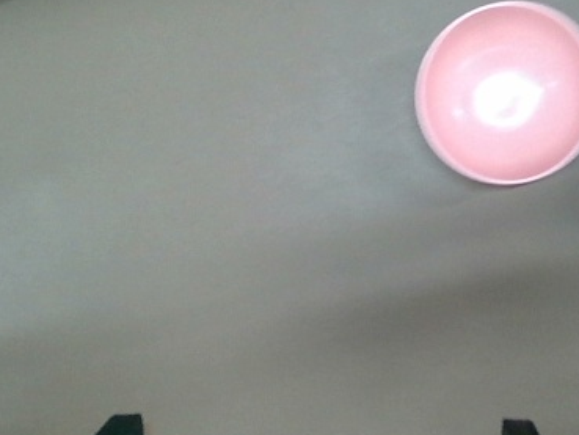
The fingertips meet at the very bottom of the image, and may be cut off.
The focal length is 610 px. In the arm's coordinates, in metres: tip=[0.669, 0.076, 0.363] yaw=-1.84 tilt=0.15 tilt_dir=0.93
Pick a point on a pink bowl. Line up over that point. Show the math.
Pink bowl: at (512, 74)
Going straight down, the gripper lands at: (409, 250)
Error right in the picture ~ 0.086 m
Error up in the picture ~ 0.147 m
Picture right, in the arm's axes = (cos(yaw), sin(yaw)) = (cos(-1.84), sin(-1.84)) = (-0.266, -0.964)
Picture up, in the arm's axes = (-sin(yaw), cos(yaw)) = (0.964, -0.266)
Move = error right * picture right + error up * picture up = 0.086 * (-0.266, -0.964) + 0.147 * (0.964, -0.266) = (0.119, -0.122) m
New position = tip + move = (0.669, 0.076) + (0.119, -0.122) = (0.788, -0.046) m
Length of the move = sqrt(0.119**2 + (-0.122)**2) = 0.170 m
Already lined up (within 0.02 m)? 0.170 >= 0.02, so no
